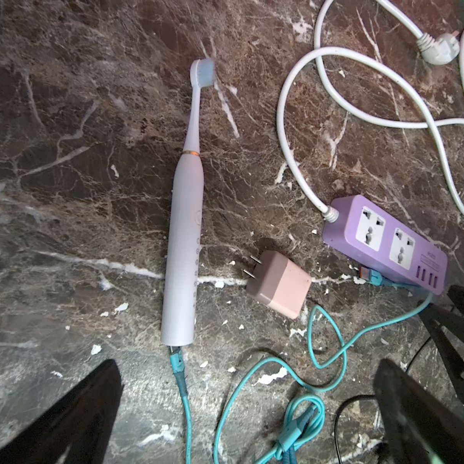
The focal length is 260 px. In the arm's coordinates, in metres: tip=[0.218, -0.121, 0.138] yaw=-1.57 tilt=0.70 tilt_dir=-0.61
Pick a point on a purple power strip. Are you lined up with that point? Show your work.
Purple power strip: at (366, 234)
Where the gripper would land, going straight down: (183, 311)
Offset right in the image ≈ 0.177 m
Offset up in the image ≈ 0.056 m
Image right, in the arm's axes = (cos(yaw), sin(yaw)) = (cos(-1.57), sin(-1.57)) = (0.001, -1.000)
Image up, in the arm's axes = (-sin(yaw), cos(yaw)) = (1.000, 0.001)
Move = offset right × image right + offset up × image up = 0.177 × (0.001, -1.000) + 0.056 × (1.000, 0.001) = (0.056, -0.177) m
New position = tip + move = (0.218, -0.121) + (0.056, -0.177) = (0.274, -0.298) m
Distance to move = √(0.056² + (-0.177)²) = 0.186 m
Lined up (within 0.02 m)? 0.186 ≥ 0.02, so no
